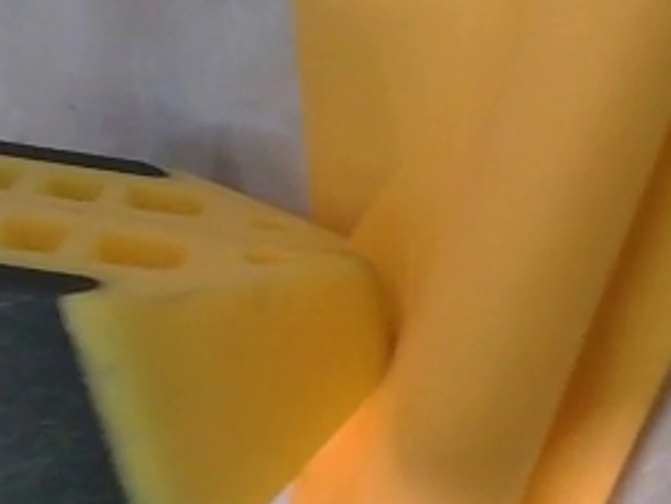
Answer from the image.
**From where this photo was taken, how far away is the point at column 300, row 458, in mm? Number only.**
110

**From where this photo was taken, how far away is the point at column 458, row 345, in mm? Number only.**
107

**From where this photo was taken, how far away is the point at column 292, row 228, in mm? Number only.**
127

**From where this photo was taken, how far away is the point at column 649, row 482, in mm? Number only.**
101

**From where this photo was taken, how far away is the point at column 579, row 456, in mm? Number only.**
106

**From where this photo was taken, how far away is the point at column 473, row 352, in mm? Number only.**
106

